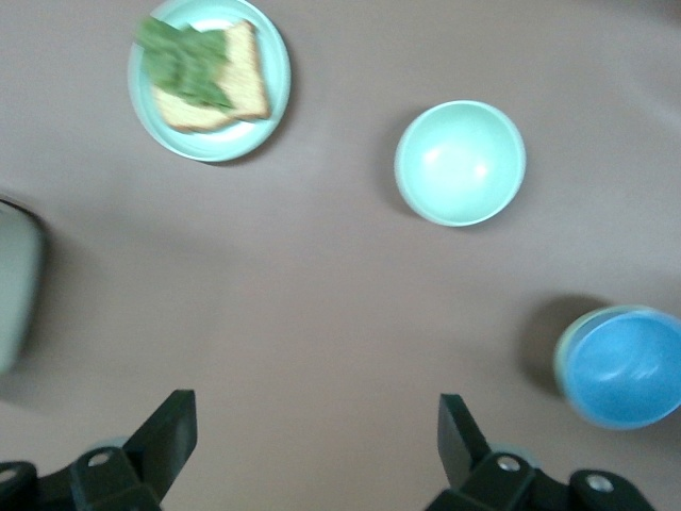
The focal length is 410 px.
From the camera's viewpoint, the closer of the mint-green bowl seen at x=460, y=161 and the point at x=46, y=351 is the mint-green bowl seen at x=460, y=161.
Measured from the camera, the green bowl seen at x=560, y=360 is 471 mm away.
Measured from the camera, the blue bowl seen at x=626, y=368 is 482 mm away.
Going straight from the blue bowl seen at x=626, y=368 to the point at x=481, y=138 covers 320 mm.
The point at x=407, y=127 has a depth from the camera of 506 mm.
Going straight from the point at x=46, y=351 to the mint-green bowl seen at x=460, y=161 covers 637 mm.
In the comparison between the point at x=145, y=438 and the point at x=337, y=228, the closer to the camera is the point at x=145, y=438.
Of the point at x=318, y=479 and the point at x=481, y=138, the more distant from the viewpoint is the point at x=318, y=479.
